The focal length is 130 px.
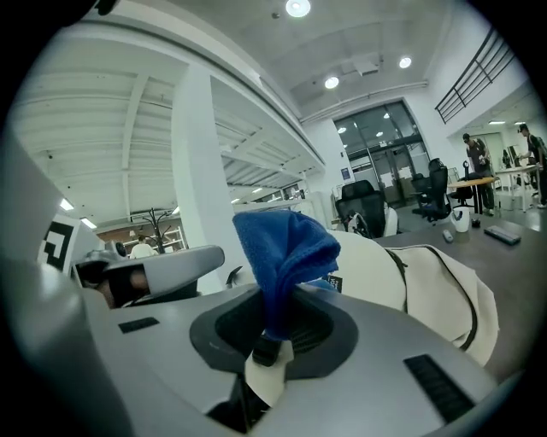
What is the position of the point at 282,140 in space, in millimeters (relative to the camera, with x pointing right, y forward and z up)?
(115, 2236, 1539)

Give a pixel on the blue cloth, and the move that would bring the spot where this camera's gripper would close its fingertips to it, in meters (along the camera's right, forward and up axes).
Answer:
[283, 242], offset (0.012, -0.009, 0.036)

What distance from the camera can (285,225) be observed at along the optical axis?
100 mm

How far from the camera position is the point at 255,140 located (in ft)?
6.988

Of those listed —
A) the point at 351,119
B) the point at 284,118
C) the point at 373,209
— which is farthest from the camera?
the point at 351,119

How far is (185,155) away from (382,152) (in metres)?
6.323

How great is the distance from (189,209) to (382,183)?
6085mm

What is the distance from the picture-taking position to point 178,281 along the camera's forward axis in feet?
0.280

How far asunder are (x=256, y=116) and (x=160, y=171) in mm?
2201

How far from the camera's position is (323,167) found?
4723mm

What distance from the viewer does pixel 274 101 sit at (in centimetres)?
151.3

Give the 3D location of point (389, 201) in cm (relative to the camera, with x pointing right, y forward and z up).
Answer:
(450.6, 414.5, 77.6)

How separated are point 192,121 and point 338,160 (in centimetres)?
546.5

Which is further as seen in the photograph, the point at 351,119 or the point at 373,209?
the point at 351,119

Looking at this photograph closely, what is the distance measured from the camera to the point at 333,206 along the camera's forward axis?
5148 mm

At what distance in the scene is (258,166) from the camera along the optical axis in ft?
4.217

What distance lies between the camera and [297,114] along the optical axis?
446.5cm

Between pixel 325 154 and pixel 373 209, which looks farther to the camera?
pixel 325 154
